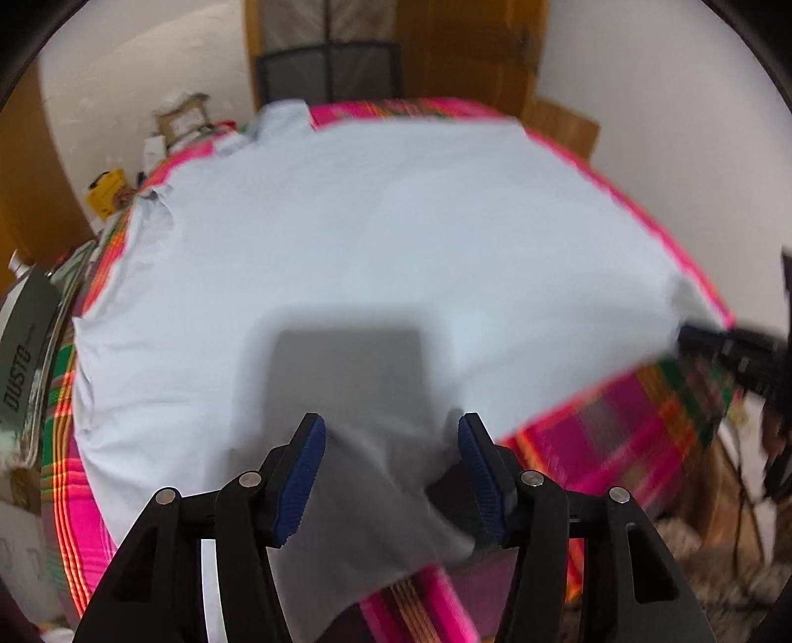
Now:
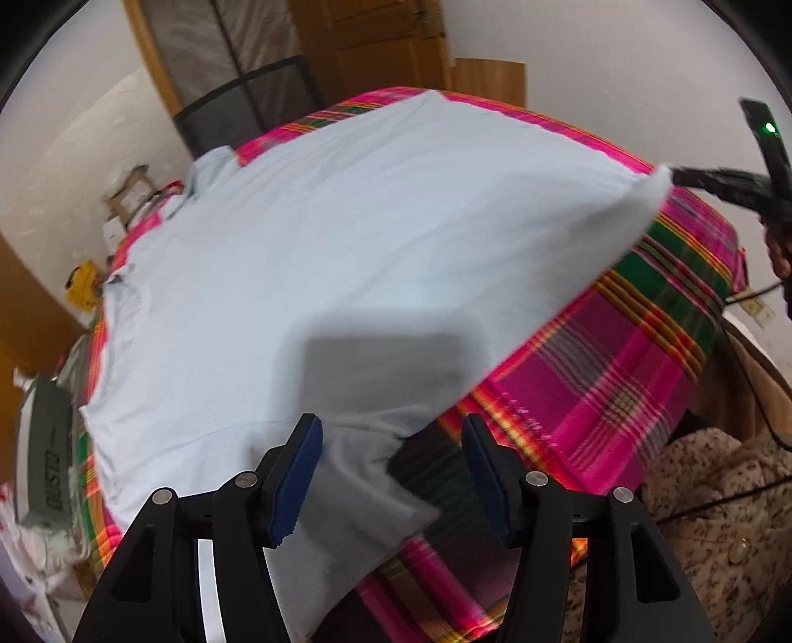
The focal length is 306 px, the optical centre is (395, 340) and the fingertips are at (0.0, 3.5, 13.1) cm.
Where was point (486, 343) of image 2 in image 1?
[528, 393]
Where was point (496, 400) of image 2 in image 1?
[534, 445]
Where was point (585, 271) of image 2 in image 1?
[626, 352]
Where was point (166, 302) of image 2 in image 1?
[196, 238]
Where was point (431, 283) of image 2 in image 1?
[480, 320]
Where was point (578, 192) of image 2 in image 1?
[631, 275]
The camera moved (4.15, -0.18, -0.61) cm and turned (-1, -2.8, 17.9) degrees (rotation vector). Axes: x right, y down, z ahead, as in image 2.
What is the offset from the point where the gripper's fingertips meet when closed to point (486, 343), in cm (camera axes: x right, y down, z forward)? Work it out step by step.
Match in image 1: (528, 393)
Lens distortion: too large to triangulate
Depth by eye ≈ 15.6 cm
Right of the camera = (x - centre x) × depth / focal length = (486 - 395) × 15.6 / 306 = 4.6 cm
Down from the camera = (y - centre y) × depth / focal length = (343 - 340) × 15.6 / 306 = 0.2 cm
From the fingertips = (right, down, depth) - fingertips = (4.6, 0.2, 15.6) - (0.0, 3.5, 13.1) = (4.6, -3.3, 2.5) cm
Would closing now pinch that exact spot? no
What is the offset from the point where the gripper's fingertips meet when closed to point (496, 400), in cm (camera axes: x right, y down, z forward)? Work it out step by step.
Match in image 1: (534, 445)
Lens distortion: too large to triangulate
Depth by eye ≈ 13.9 cm
Right of the camera ≈ 4.8 cm
Down from the camera ≈ 2.9 cm
From the fingertips = (right, down, depth) - fingertips = (4.8, 2.9, 13.9) - (0.0, 3.5, 13.1) = (4.8, -0.6, 0.8) cm
Would closing now pinch that exact spot? maybe
